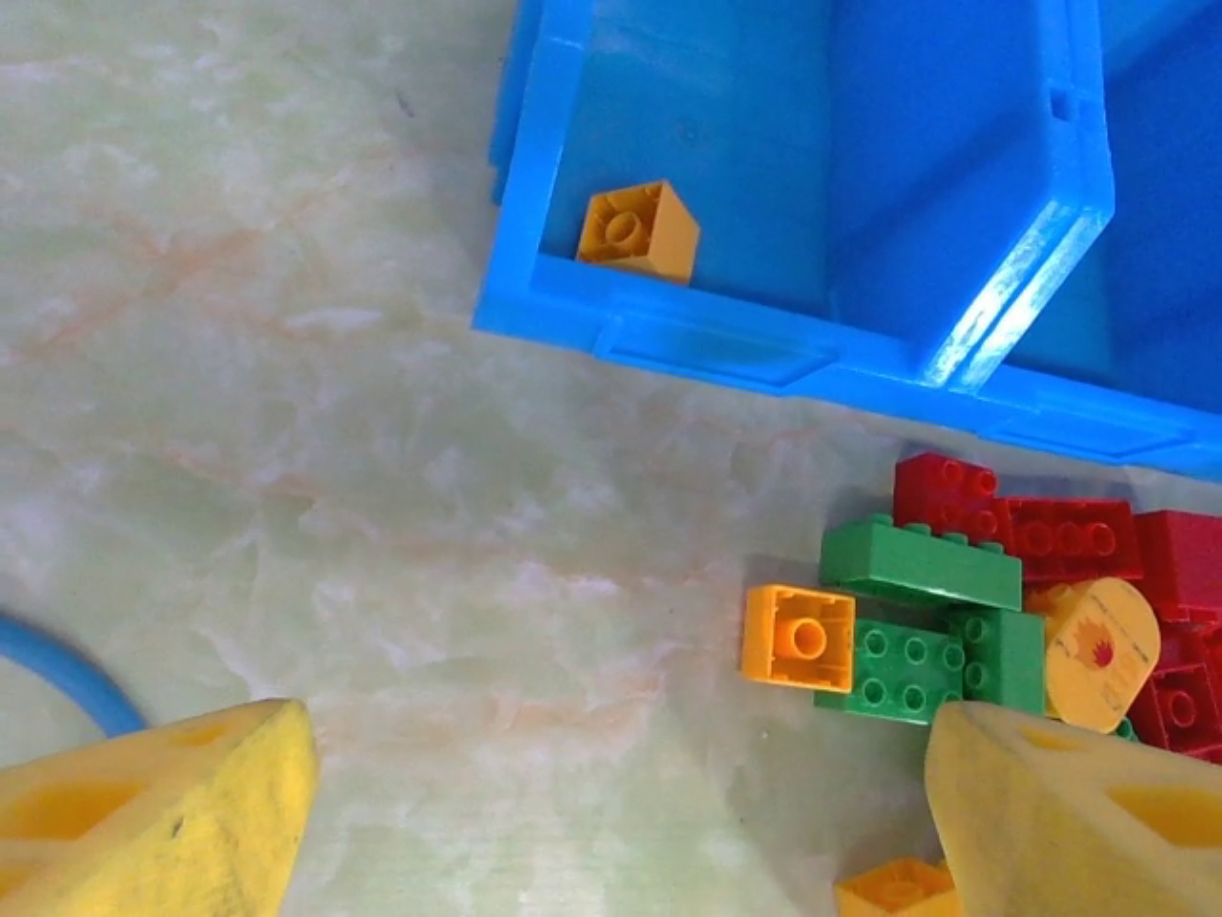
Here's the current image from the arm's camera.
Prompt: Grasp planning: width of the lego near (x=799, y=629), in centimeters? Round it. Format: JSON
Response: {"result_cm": 4}

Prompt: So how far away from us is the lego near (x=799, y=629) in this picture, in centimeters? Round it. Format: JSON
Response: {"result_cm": 26}

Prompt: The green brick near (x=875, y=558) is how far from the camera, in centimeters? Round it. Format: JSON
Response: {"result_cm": 25}

